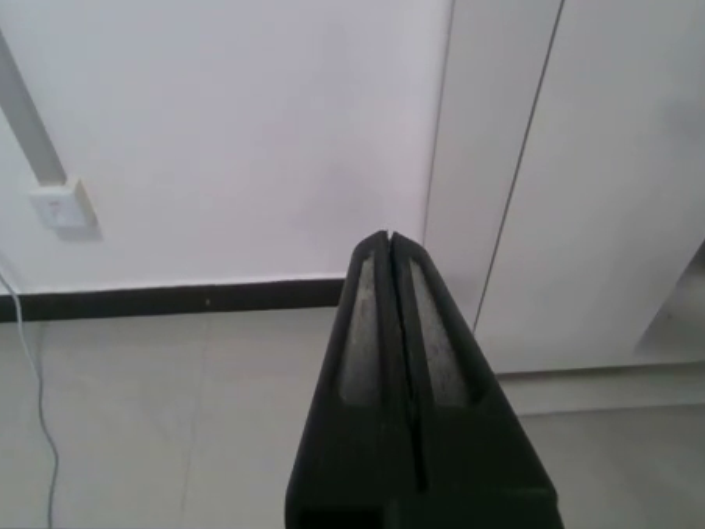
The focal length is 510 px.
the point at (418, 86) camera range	68.0 centimeters
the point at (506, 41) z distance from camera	46.0 centimeters
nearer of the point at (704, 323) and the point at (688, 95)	the point at (688, 95)
